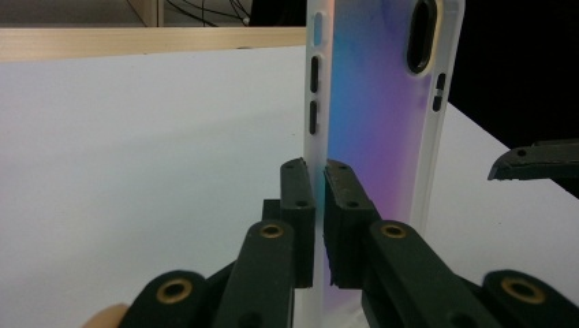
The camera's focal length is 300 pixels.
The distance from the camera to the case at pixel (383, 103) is 16.6 cm.
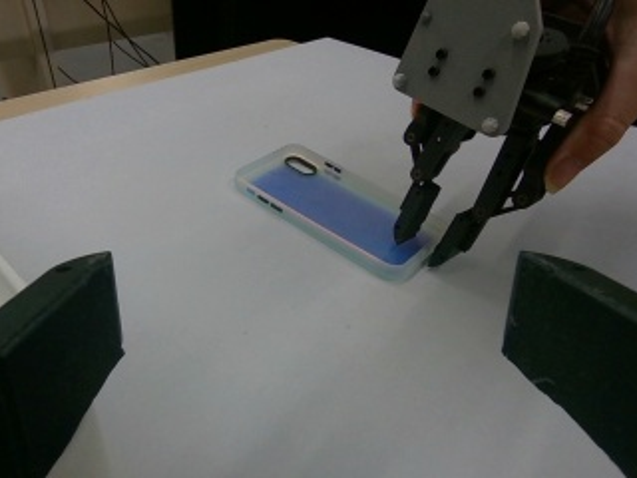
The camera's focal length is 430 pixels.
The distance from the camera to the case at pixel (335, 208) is 31.9 cm.
